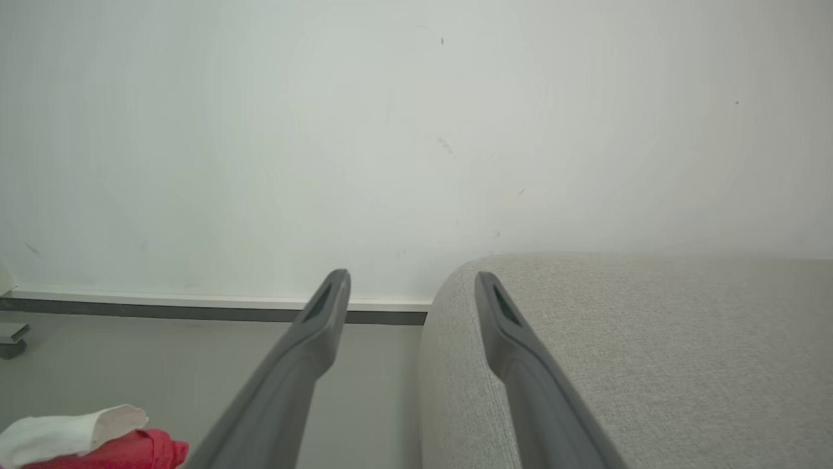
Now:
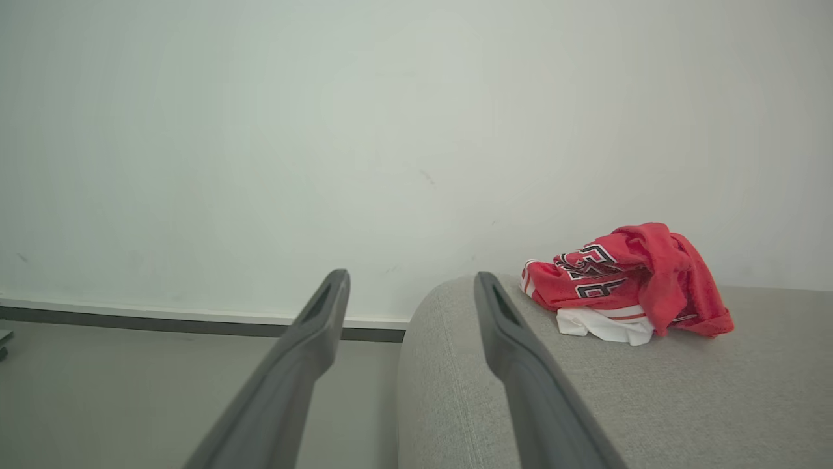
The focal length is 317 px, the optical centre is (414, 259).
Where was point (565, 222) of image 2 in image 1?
[601, 191]
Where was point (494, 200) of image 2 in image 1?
[521, 168]
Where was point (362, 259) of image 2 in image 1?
[376, 239]
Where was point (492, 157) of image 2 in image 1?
[518, 119]
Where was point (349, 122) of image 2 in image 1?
[356, 86]
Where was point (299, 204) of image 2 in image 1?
[306, 181]
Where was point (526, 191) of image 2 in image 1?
[557, 157]
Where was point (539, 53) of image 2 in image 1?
out of view
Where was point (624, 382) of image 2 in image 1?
[698, 383]
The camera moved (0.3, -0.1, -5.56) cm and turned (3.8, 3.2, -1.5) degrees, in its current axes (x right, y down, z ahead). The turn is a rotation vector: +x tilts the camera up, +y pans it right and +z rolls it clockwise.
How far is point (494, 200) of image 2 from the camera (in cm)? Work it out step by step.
Same point in image 1: (521, 168)
Lens distortion: small
Without the rotation = (521, 168) rotated by (-3.8, -3.2, 1.5) degrees = (502, 194)
Shift in x = 502 - 494 = 8 px, too small to triangulate
Depth by eye ≈ 68.5 cm
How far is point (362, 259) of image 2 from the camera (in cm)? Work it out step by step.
Same point in image 1: (376, 239)
Lens distortion: small
Without the rotation = (376, 239) rotated by (-3.8, -3.2, 1.5) degrees = (358, 259)
Shift in x = 358 - 362 = -4 px, too small to triangulate
Depth by eye ≈ 72.8 cm
